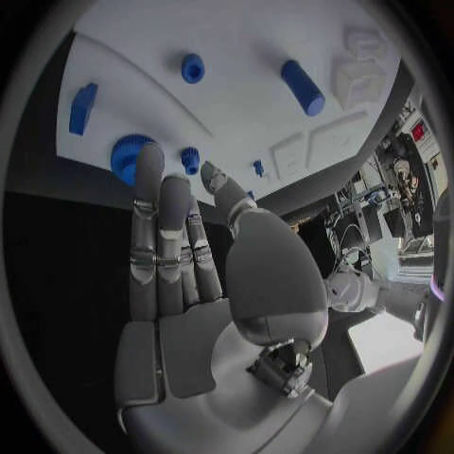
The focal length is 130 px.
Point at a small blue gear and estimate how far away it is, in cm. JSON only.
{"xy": [189, 160], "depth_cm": 12.6}
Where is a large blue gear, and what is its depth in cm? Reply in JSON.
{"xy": [124, 158], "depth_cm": 10.1}
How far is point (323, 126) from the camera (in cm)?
12.7
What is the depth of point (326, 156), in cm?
19.7
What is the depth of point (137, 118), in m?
0.08
